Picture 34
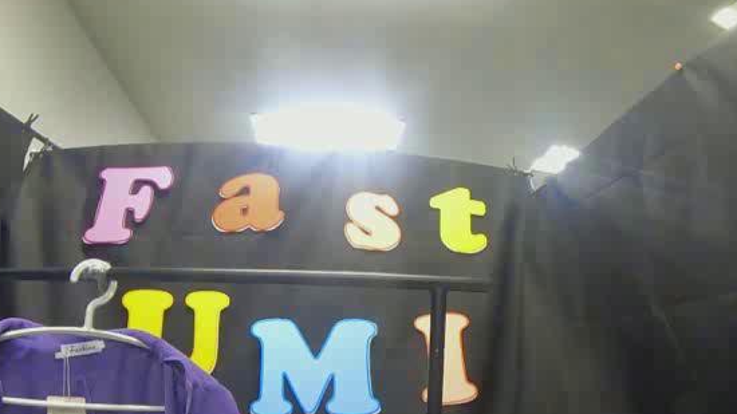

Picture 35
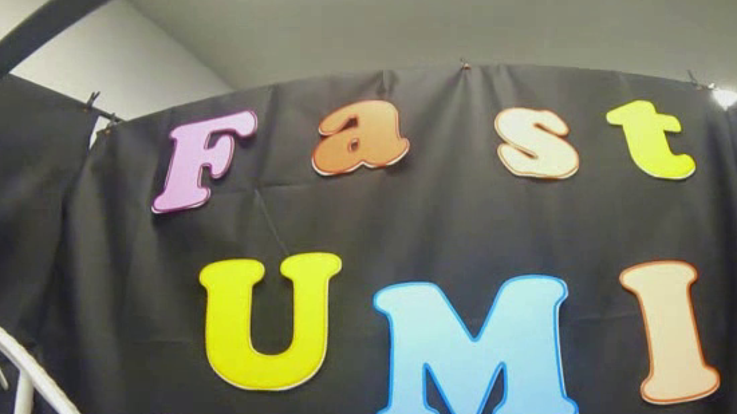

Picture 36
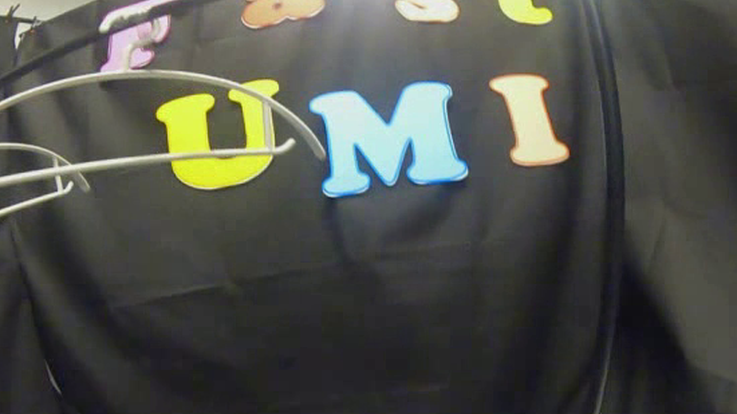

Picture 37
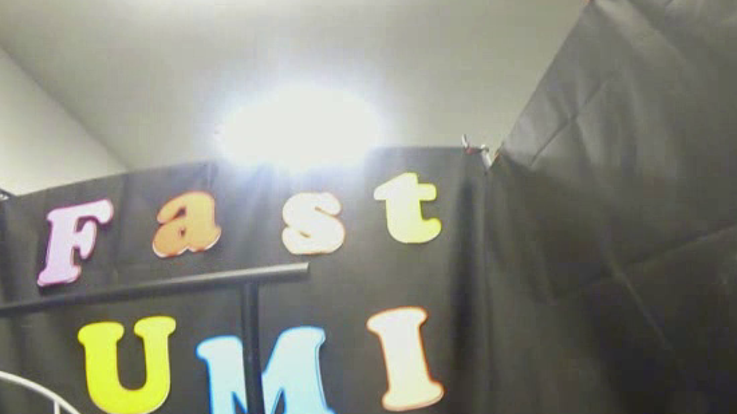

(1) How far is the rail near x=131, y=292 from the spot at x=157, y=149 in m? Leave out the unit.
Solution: 3.49
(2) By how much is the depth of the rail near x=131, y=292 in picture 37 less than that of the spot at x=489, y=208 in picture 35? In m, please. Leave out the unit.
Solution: 0.45
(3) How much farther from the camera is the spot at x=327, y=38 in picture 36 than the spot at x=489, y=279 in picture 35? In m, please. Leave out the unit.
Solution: 0.35
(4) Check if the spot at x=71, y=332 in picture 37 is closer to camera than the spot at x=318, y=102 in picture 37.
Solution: yes
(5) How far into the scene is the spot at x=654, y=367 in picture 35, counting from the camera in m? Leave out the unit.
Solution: 0.59
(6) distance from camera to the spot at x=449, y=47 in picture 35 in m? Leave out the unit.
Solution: 2.77
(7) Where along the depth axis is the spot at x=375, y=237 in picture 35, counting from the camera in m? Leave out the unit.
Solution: 0.88
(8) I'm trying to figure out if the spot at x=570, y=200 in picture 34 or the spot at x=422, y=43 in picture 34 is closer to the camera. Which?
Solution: spot at x=570, y=200 in picture 34
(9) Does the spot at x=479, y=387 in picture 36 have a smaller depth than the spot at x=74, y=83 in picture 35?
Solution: yes
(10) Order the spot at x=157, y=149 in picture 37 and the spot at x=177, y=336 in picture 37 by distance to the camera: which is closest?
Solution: spot at x=177, y=336 in picture 37
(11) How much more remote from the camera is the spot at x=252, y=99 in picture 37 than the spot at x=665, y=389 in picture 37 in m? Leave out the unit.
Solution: 2.61
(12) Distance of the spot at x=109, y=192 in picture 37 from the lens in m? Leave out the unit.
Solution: 1.37
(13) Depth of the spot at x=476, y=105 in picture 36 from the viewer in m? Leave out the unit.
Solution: 1.10
